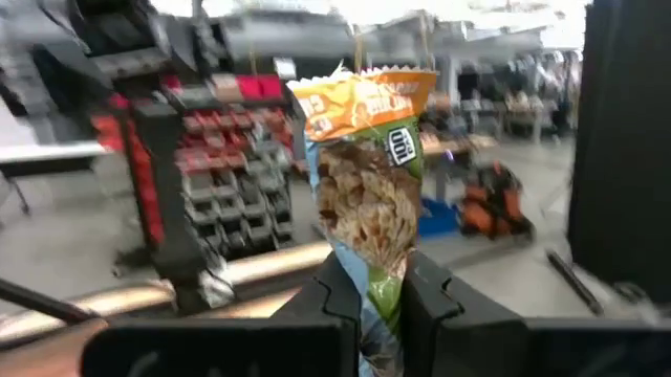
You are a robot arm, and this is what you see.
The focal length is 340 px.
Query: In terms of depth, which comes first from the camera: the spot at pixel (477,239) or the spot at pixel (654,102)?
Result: spot at pixel (654,102)
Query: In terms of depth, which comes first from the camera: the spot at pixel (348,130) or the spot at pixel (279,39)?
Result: spot at pixel (348,130)
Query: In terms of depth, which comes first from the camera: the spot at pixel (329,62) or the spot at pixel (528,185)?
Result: spot at pixel (528,185)
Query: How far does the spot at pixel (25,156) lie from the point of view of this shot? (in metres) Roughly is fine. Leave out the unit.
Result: 3.7
